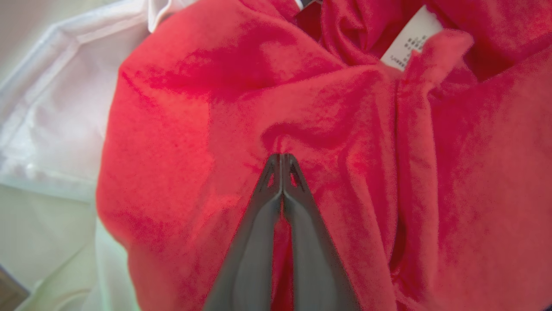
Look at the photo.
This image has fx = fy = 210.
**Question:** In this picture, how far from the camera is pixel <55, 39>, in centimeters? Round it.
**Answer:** Approximately 7 cm

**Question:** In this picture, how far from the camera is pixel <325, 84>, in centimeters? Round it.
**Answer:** Approximately 10 cm

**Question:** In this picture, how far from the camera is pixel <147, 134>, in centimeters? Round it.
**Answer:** Approximately 9 cm

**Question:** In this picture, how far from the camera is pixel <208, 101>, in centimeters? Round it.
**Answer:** Approximately 10 cm

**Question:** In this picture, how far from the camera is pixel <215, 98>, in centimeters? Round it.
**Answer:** Approximately 10 cm

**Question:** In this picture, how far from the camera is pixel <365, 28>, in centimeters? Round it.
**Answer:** Approximately 10 cm

